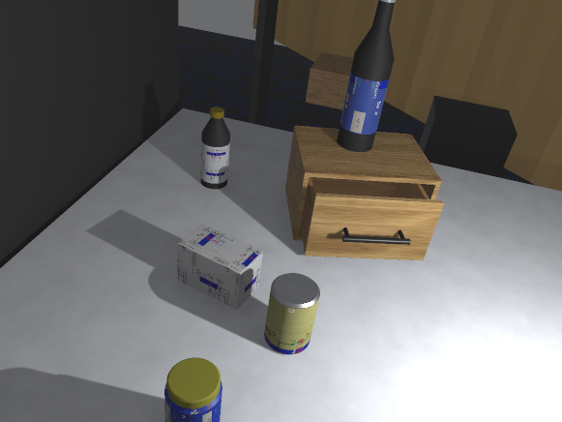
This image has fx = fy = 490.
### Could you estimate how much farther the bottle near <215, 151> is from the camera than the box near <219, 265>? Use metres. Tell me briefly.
Looks like 0.275 m.

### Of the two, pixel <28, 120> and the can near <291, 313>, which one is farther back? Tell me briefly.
My answer is pixel <28, 120>.

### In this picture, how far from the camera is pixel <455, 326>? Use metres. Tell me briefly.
It's about 0.851 m away.

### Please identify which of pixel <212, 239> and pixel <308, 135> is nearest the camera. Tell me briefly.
I'd say pixel <212, 239>.

